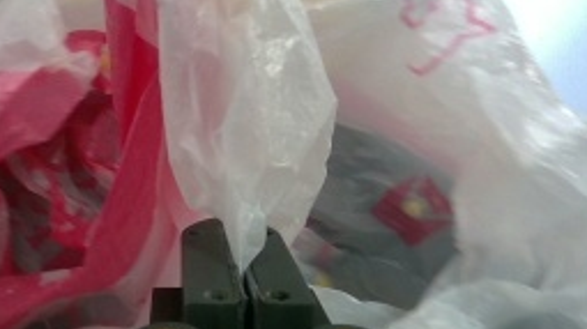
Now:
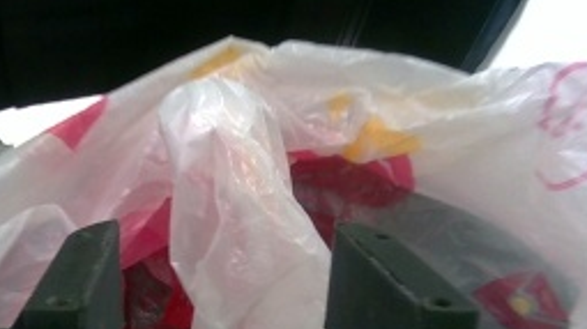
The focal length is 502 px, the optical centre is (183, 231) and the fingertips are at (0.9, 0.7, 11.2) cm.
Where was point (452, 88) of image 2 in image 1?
out of view
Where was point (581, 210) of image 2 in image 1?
[446, 86]
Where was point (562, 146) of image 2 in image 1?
[425, 28]
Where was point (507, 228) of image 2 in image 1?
[388, 135]
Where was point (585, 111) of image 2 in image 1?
out of view
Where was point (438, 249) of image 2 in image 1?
[336, 171]
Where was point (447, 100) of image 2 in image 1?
out of view
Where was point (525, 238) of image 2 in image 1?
[405, 139]
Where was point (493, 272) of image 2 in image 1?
[386, 183]
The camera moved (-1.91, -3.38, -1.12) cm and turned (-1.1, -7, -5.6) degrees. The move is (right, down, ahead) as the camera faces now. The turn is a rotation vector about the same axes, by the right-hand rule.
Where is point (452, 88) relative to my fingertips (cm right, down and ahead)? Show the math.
In image 1: out of view, so can't triangulate
Depth by eye ≈ 18.3 cm
Right of the camera = (x − centre x) × depth ÷ focal length = (452 − 183) × 18.3 ÷ 502 = 9.8 cm
Down from the camera = (y − centre y) × depth ÷ focal length = (88 − 231) × 18.3 ÷ 502 = -5.2 cm
Offset = (right, down, depth) − fingertips = (9.8, -5.2, 18.3) − (0.9, 0.7, 11.2) = (8.9, -5.9, 7.1) cm
Between the fingers? no
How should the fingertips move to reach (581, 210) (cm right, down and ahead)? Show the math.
In image 1: (446, 86)
Lens distortion: small
Corrected for the turn = (446, 86) rotated by (1.1, 7, 5.6) degrees = (547, 95)
Shift in y = 95 − 210 = -115 px
Pixels from centre = 95 − 231 = -136 px
Depth = (focal length × move down − pixels from centre × move ahead) ÷ shift = (502 × (-3.38) − (-136) × (-1.12)) ÷ (-115) = (-1696.76 − 152.32) ÷ (-115) = -1849.08 ÷ (-115) = 16.1 cm
Right of the camera = (x − centre x) × depth ÷ focal length = (581 − 183) × 16.1 ÷ 502 = 12.8 cm
Down from the camera = (y − centre y) × depth ÷ focal length = (210 − 231) × 16.1 ÷ 502 = -0.7 cm
Offset = (right, down, depth) − fingertips = (12.8, -0.7, 16.1) − (0.9, 0.7, 11.2) = (11.9, -1.4, 4.9) cm
Between the fingers? no
